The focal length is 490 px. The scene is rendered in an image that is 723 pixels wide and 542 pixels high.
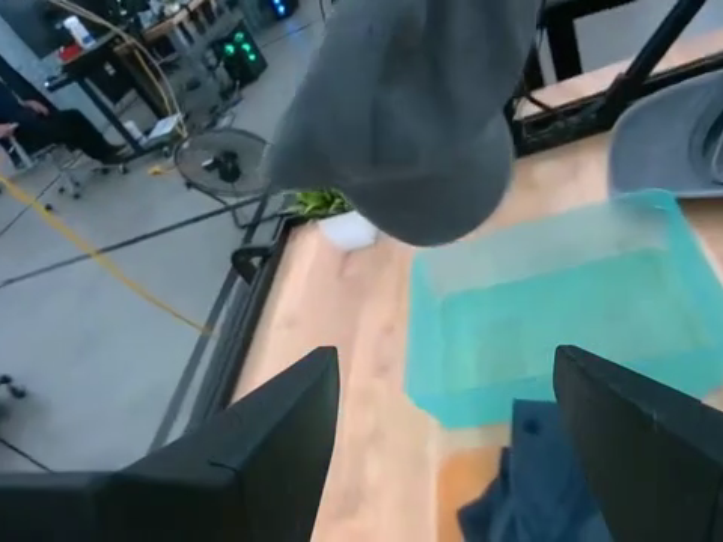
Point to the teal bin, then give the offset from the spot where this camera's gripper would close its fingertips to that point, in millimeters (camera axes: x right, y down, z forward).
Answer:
[573,318], offset (185, 25, 346)

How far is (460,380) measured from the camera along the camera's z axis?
46.4 centimetres

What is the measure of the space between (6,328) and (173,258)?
128.6 cm

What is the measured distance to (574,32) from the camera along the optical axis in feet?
3.091

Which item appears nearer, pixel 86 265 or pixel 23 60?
pixel 86 265

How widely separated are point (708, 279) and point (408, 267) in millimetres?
340

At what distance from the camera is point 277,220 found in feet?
2.694

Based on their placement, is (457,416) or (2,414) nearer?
(457,416)

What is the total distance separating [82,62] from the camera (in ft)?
13.753

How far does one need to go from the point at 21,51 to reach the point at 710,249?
5.034 m

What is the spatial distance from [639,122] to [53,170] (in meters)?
5.878

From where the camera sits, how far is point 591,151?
2.027 feet

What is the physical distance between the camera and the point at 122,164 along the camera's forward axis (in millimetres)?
4870

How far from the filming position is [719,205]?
46.7 cm

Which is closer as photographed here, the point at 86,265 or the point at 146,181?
the point at 86,265

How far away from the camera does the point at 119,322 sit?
272.4cm

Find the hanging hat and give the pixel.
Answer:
(399, 127)

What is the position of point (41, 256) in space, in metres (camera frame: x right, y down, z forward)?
(-2.494, -0.110, 3.970)

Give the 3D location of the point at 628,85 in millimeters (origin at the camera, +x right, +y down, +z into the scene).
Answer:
(341, -237, 597)
